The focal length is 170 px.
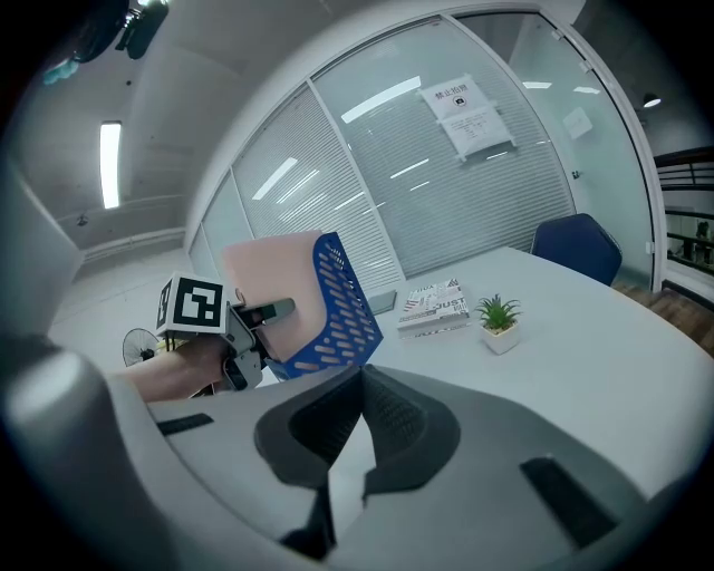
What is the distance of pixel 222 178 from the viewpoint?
1.311m

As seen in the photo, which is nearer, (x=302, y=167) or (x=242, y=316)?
(x=242, y=316)

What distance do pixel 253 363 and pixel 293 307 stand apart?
0.110 m

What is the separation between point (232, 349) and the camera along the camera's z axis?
0.169 metres

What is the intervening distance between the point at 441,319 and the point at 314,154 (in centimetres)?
118.7

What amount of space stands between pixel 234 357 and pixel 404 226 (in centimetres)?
89.5

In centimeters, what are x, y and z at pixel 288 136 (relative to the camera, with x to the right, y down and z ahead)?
(-53.3, -106.9, 94.0)

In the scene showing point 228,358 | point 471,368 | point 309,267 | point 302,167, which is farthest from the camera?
point 302,167

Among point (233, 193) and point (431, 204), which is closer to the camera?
point (431, 204)

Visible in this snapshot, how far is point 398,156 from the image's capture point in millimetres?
767

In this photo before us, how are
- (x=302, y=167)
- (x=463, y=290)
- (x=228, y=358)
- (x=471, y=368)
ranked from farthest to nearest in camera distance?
(x=302, y=167) > (x=463, y=290) > (x=471, y=368) > (x=228, y=358)

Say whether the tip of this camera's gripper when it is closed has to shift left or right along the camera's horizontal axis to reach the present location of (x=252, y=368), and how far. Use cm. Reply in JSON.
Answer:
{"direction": "left", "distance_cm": 13.8}

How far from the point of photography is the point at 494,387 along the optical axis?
0.555 ft

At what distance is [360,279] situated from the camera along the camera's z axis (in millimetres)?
1065

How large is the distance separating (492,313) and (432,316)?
15.6cm

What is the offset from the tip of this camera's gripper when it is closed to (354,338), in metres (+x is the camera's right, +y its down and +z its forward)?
(-0.009, 0.066, 0.250)

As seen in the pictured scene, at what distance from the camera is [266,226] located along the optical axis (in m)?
1.254

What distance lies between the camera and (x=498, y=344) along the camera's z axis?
0.205 metres

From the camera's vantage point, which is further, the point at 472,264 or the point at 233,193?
the point at 233,193

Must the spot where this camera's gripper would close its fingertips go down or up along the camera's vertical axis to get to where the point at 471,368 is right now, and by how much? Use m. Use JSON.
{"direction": "down", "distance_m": 0.080}

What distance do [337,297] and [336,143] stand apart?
1017 mm

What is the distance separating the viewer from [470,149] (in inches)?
24.28

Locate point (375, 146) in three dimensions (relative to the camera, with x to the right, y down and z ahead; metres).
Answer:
(0.076, -0.764, 0.789)

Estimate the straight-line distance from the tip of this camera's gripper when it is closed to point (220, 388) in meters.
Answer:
0.220

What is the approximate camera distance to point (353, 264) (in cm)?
105.4

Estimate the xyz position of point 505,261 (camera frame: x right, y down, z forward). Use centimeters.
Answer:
(55.1, -8.4, 52.9)

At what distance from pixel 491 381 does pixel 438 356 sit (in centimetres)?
11.0
